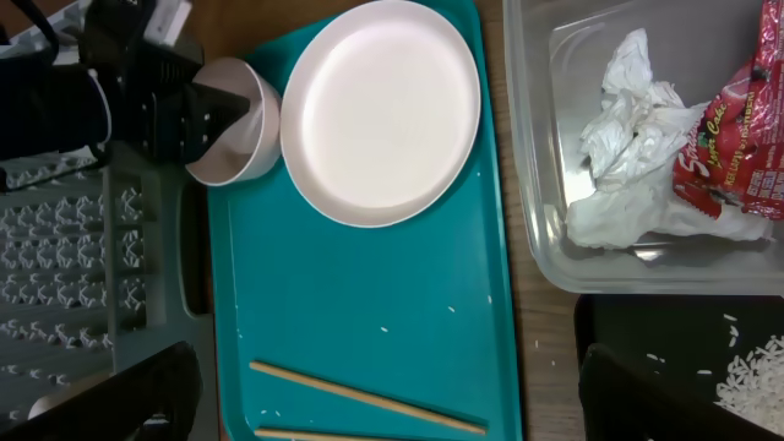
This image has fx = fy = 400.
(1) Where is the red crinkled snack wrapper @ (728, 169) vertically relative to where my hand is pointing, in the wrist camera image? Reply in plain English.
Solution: Offset is 0.012 m up.
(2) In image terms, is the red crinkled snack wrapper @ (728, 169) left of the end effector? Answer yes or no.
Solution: No
